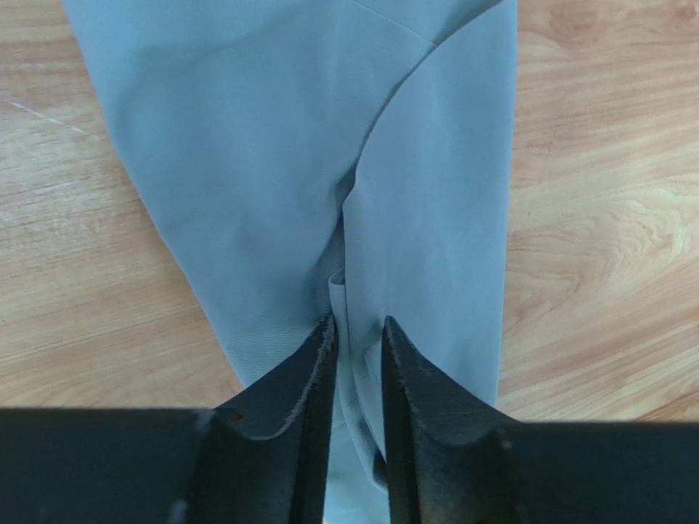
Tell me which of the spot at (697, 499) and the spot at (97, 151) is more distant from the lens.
the spot at (97, 151)
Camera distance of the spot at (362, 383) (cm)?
16.4 cm
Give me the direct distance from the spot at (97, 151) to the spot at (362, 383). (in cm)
10.7 cm
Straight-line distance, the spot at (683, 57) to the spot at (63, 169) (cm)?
20.4 cm
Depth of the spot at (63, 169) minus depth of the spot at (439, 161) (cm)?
-3.3 cm
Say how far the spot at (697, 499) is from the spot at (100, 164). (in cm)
12.7 cm
